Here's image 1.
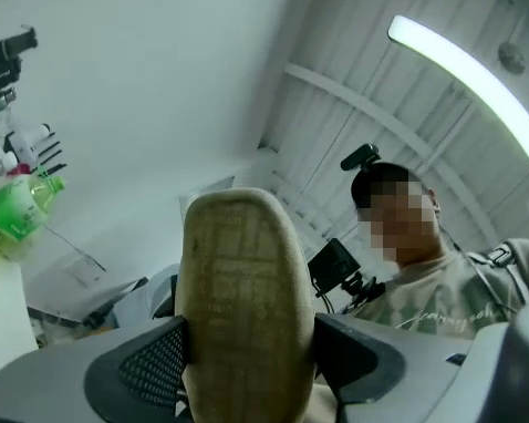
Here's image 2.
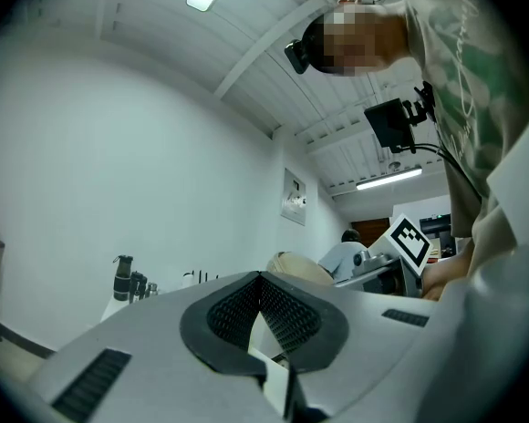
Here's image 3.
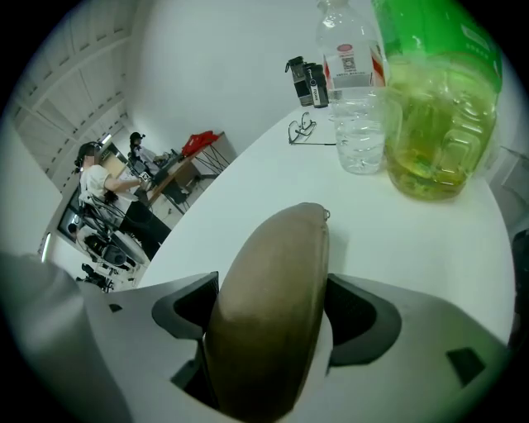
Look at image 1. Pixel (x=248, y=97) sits 135 cm from the camera.
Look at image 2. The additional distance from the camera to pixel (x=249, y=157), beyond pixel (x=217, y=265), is 41 cm.
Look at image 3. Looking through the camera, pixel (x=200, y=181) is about 263 cm away.
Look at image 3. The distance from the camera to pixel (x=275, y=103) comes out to 70 cm.
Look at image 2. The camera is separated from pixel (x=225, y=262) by 110 cm.
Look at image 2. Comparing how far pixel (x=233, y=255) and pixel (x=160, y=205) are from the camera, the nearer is pixel (x=160, y=205).
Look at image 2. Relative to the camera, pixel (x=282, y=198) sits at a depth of 143 cm.
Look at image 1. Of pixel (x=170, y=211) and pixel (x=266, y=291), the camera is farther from pixel (x=170, y=211).
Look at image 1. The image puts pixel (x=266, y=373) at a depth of 7 cm.
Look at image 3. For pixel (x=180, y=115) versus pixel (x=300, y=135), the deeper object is pixel (x=180, y=115).
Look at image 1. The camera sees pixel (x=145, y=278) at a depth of 146 cm.
